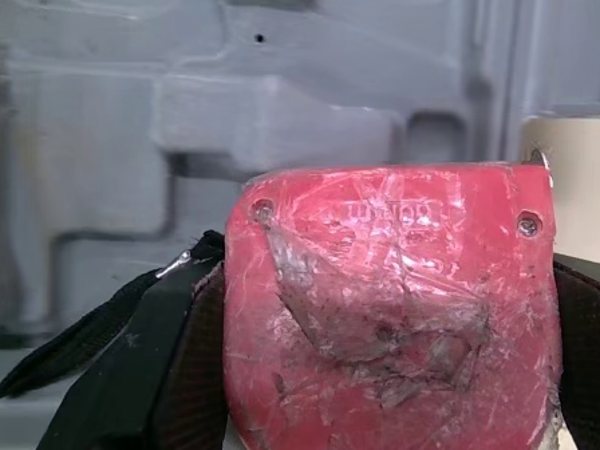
| viewer distance to the red tape measure at pixel [393, 332] | 3.1 in. |
| pixel [222, 198] camera range | 4.4 in. |
| distance camera to pixel [54, 387] | 4.5 in. |
| true distance pixel [222, 198] to the red tape measure at pixel [393, 332] | 2.0 in. |
| pixel [130, 383] vs pixel [261, 198] farther | Pixel [261, 198]. |
| pixel [212, 147] camera distance | 4.1 in. |
| sensor-to-pixel [316, 82] distance | 4.2 in. |
